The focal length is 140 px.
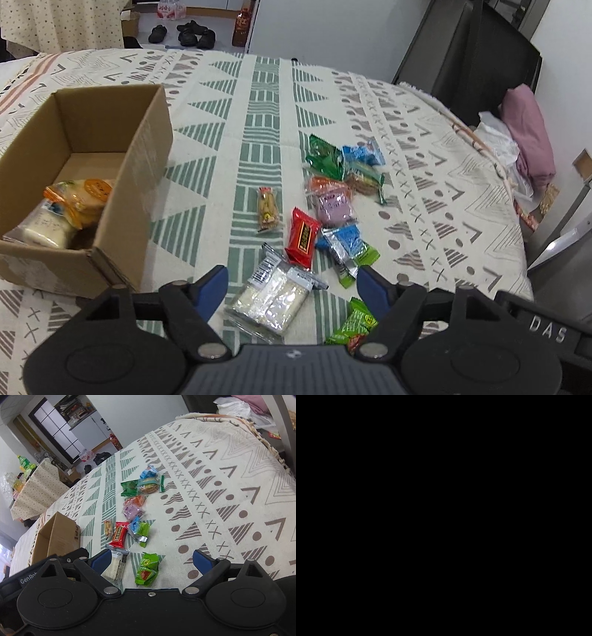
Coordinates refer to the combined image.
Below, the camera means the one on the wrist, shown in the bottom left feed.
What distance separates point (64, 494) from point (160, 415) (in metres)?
1.30

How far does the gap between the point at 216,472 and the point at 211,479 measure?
0.03 metres

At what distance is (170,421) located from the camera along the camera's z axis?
130.7 centimetres

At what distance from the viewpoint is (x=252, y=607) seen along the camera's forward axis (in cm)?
3.6

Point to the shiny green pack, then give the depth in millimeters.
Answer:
(146, 569), 213 millimeters

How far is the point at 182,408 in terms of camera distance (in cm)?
118.7

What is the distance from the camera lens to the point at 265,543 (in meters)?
0.16

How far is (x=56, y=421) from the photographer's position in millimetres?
1942

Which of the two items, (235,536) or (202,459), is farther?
(202,459)

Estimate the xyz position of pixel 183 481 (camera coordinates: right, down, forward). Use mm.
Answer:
(76, -85, 313)

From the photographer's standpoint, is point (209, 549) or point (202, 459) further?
point (202, 459)

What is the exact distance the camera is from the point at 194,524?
0.783 ft

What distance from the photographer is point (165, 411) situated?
1.21 m

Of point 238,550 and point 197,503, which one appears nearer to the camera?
point 238,550

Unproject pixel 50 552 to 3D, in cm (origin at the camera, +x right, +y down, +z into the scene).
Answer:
(-23.0, 8.1, 24.3)

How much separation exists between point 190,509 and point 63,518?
339 millimetres

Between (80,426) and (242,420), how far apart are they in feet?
8.84

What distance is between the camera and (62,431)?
2182 millimetres
